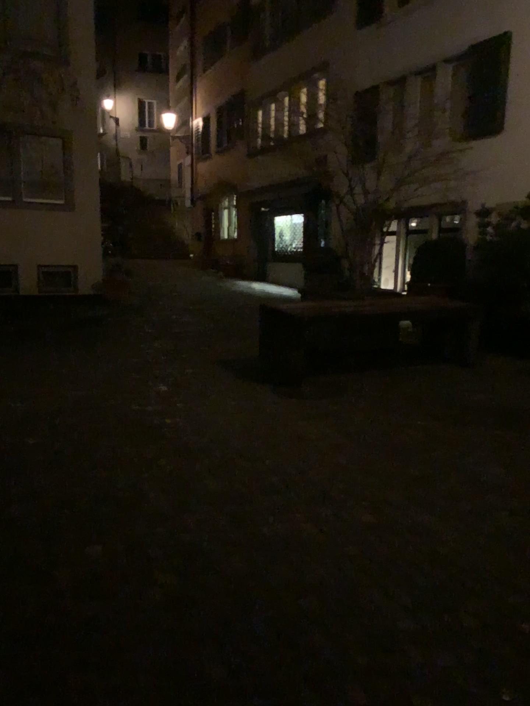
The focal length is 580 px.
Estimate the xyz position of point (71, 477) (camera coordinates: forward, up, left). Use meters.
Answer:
(3.50, -0.79, 1.15)

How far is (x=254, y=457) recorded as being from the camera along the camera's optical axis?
3.95 metres

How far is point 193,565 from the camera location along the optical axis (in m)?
2.63

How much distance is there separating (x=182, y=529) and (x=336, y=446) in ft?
5.33

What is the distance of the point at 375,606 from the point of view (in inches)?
94.1

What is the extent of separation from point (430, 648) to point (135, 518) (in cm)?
157

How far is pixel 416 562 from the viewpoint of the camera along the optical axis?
2754 millimetres

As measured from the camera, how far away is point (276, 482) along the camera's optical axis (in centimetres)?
357

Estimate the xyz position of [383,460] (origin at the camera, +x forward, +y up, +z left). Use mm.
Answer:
(4043, -801, -832)

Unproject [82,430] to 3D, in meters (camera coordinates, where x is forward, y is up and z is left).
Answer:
(4.30, -0.63, 1.34)

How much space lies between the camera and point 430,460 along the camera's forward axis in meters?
4.07

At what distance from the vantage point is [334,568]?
8.72 ft

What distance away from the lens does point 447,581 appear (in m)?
2.61

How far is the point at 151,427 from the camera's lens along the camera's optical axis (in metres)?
4.44
